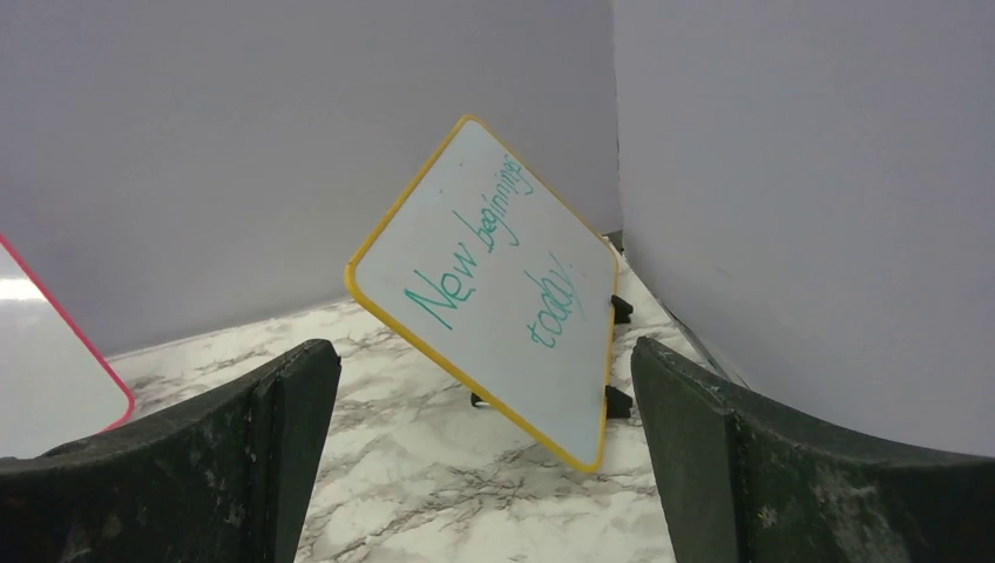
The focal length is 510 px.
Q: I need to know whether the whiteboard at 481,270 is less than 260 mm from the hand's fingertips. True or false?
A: False.
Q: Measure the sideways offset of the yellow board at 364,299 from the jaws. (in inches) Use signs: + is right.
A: -3.6
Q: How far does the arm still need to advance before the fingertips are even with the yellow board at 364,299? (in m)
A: 0.146
